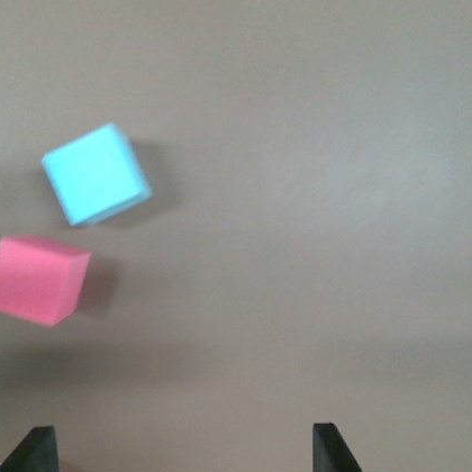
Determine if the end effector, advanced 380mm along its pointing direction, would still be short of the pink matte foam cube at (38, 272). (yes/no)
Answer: No
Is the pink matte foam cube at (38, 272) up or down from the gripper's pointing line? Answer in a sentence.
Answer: In the tool frame, the vertical direction toward the pink matte foam cube at (38, 272) is up.
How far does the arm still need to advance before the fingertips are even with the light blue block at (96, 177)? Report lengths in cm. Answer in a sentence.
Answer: The approach-axis offset between the TCP and the light blue block at (96, 177) is 19.6cm.
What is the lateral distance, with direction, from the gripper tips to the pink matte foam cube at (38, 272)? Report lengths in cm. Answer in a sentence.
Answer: The left/right displacement of the pink matte foam cube at (38, 272) relative to the tool tip is 13.0cm left.
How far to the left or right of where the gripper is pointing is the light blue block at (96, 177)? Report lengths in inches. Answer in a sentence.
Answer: To line the gripper up with the light blue block at (96, 177), it needs to move 3.2in left.
